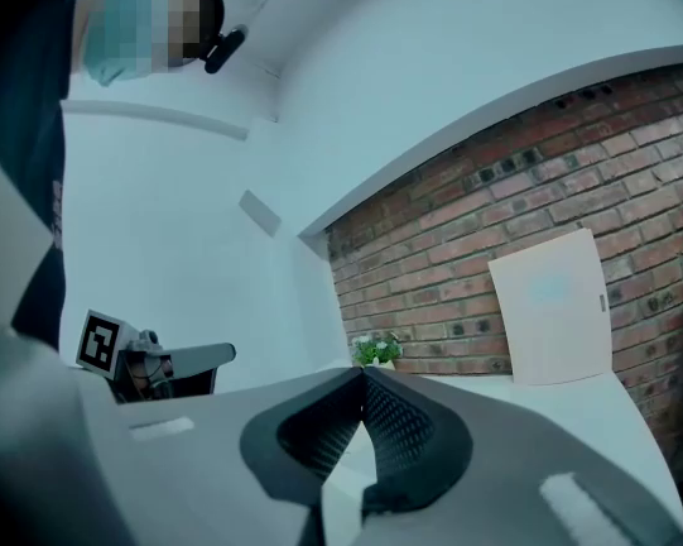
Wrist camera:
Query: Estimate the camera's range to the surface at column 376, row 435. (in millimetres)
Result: Roughly 83 mm from the viewpoint.
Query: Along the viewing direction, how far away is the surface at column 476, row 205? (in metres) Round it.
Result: 0.44 m, roughly.
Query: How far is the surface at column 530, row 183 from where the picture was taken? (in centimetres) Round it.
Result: 33 cm or so.
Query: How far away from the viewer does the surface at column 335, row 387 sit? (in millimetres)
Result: The depth is 81 mm.
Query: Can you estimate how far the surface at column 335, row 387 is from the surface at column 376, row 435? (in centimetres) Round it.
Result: The distance is about 4 cm.
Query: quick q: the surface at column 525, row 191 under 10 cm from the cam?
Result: no
